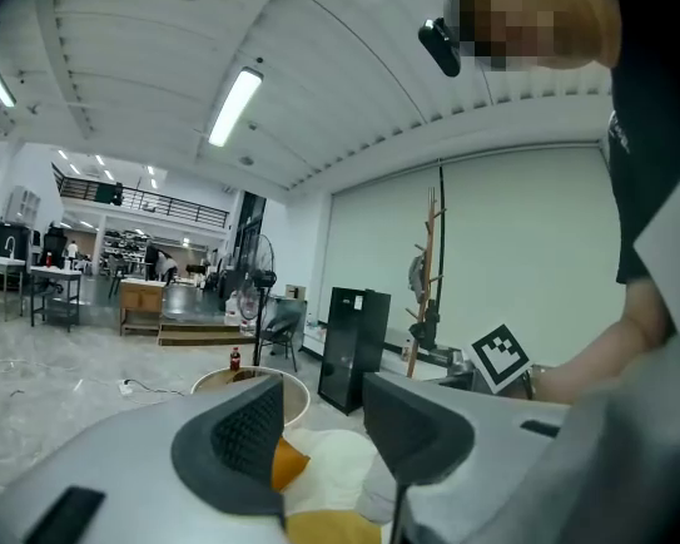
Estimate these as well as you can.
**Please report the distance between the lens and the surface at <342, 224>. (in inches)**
The depth is 110.6 inches.

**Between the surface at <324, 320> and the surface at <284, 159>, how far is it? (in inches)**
roughly 100.0 inches

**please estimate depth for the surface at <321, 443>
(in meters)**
About 0.668 meters.

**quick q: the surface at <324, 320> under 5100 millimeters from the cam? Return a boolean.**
True

